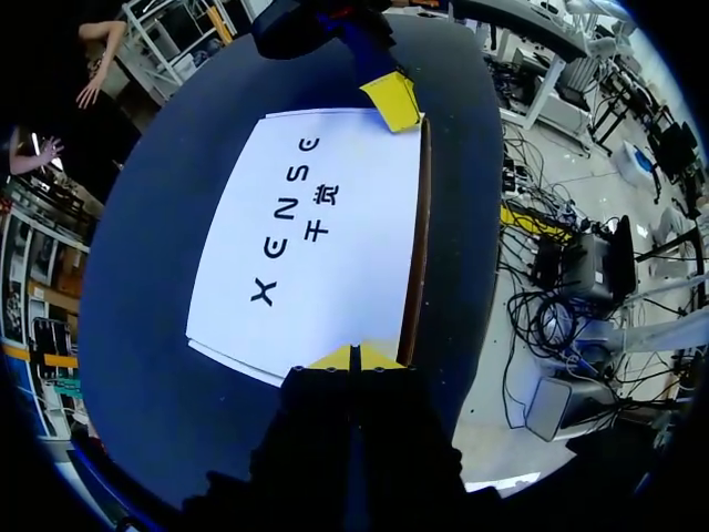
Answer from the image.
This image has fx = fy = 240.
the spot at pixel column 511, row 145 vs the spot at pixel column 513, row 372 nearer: spot at pixel column 513, row 372
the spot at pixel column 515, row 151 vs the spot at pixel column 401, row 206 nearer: spot at pixel column 401, row 206
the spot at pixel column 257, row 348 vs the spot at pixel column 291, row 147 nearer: spot at pixel column 257, row 348
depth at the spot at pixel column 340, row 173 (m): 0.141
